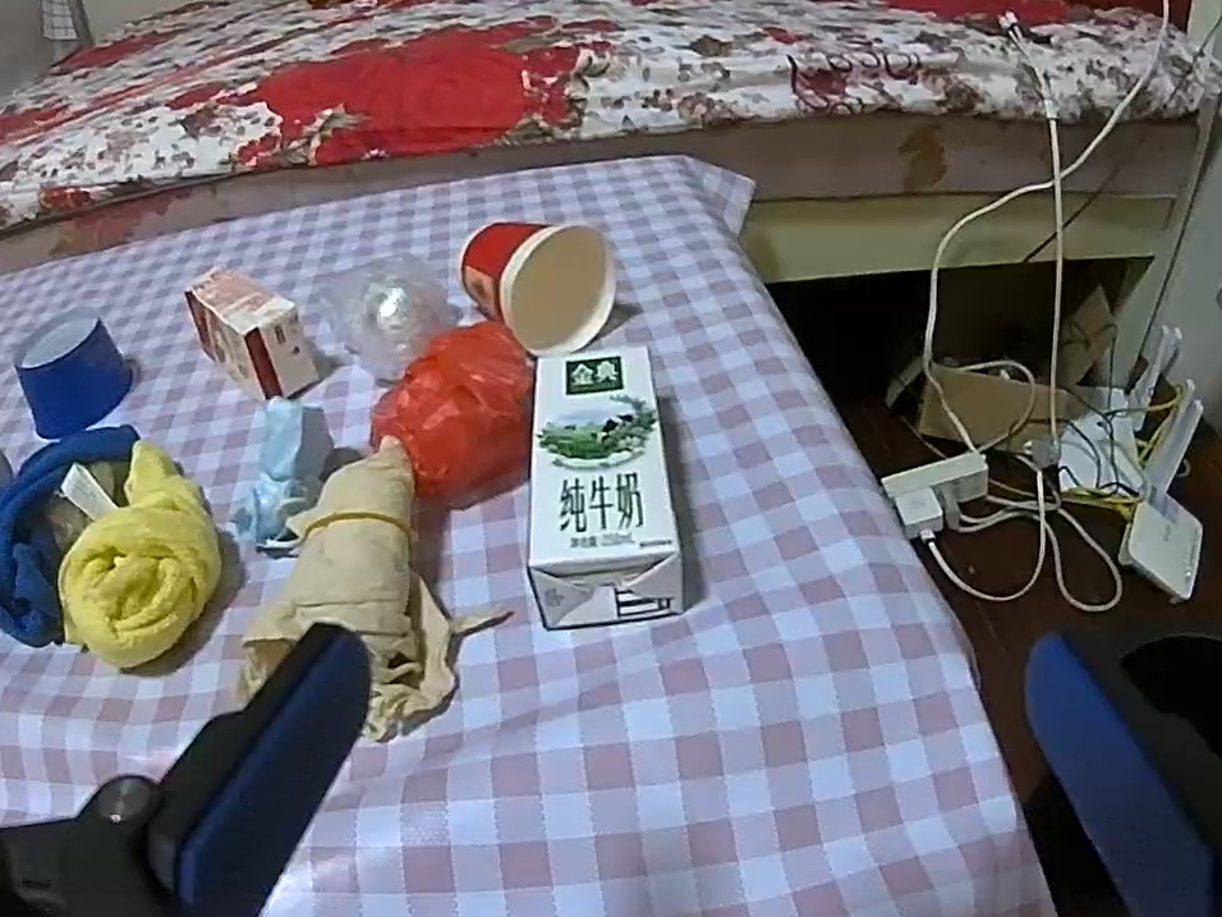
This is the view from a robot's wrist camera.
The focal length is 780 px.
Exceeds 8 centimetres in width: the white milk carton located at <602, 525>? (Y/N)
N.
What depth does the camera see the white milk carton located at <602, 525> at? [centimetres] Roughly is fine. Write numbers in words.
Twenty-seven centimetres.
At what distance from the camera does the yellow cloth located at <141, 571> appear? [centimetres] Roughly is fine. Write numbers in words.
Twenty-five centimetres.
